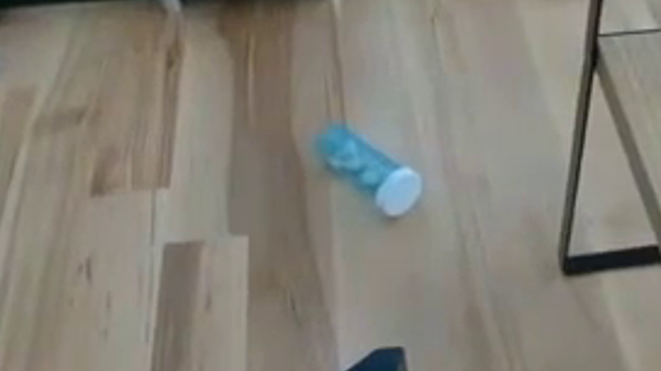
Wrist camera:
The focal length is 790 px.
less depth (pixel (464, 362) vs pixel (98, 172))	Pixel (464, 362)
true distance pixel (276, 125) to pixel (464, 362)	0.19 m
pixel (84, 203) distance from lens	0.47 m
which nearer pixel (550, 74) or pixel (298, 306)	Pixel (298, 306)
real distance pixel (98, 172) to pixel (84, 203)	0.02 m
